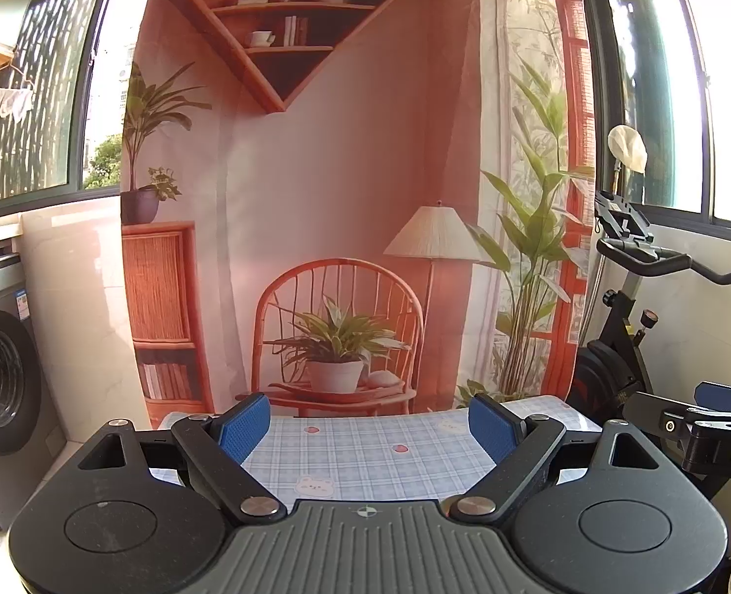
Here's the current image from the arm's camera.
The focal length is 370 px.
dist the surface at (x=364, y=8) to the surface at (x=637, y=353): 44 in.
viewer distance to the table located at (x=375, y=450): 25 in.
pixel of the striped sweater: No striped sweater in view.
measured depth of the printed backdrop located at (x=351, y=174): 29 in.
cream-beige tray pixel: Cream-beige tray not found.
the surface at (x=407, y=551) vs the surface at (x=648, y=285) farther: The surface at (x=648, y=285).
